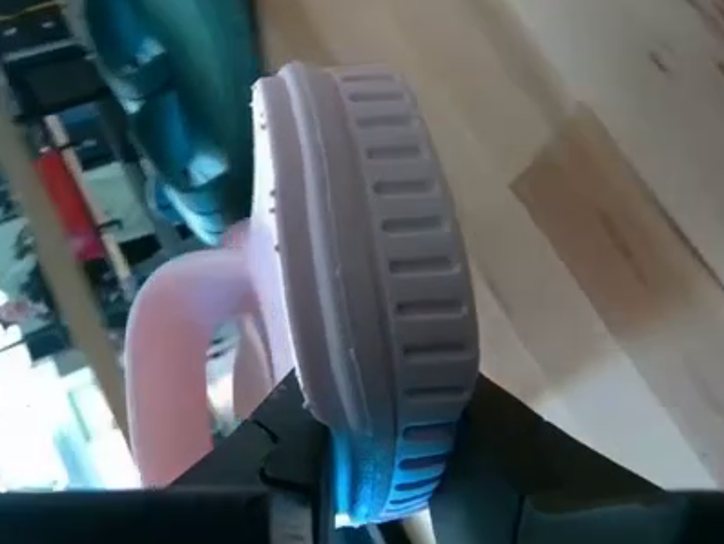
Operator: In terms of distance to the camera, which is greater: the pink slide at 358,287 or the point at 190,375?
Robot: point at 190,375
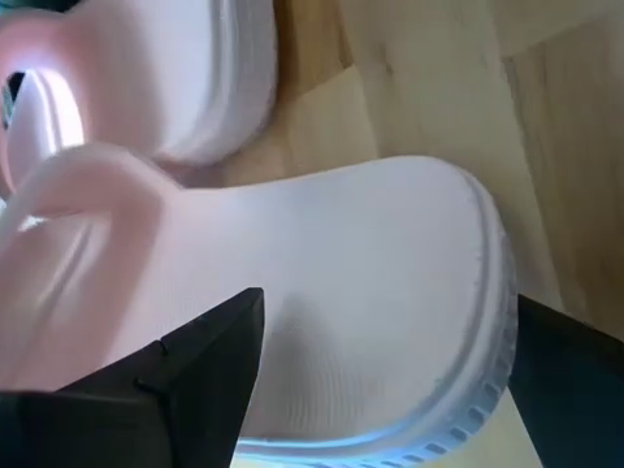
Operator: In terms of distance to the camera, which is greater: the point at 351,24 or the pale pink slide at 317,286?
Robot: point at 351,24
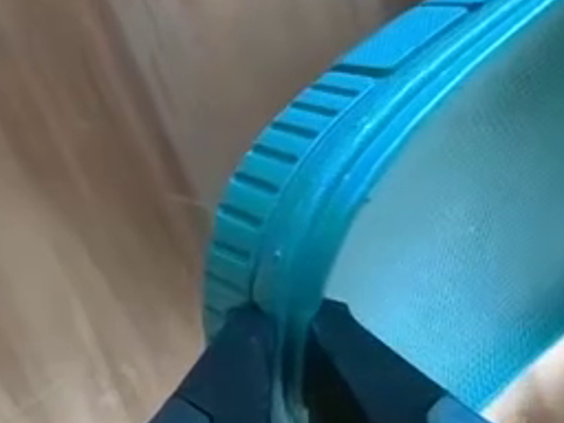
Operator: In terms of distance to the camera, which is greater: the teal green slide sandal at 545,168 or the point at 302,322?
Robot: teal green slide sandal at 545,168
